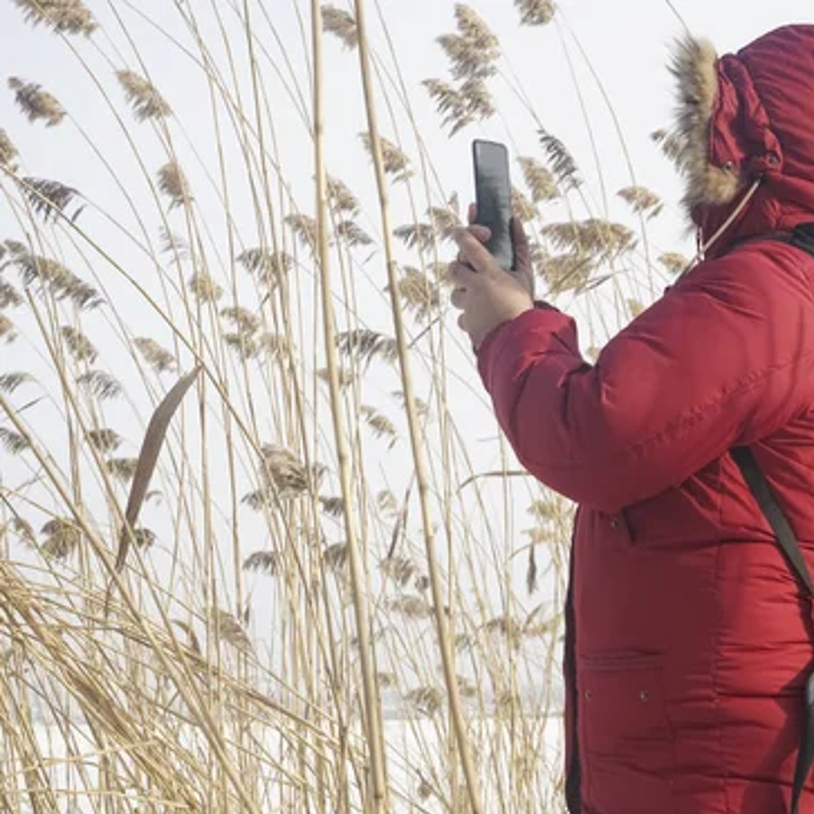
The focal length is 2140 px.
### Compute the depth of the smartphone in camera coordinates. I need it in m. Format: JSON
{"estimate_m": 2.08}

### depth from camera for point (729, 694)
I need it in m. Format: JSON
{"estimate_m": 1.94}

### Along the viewing direction, how far away is point (711, 328) in m? Format: JSON
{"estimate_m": 1.90}

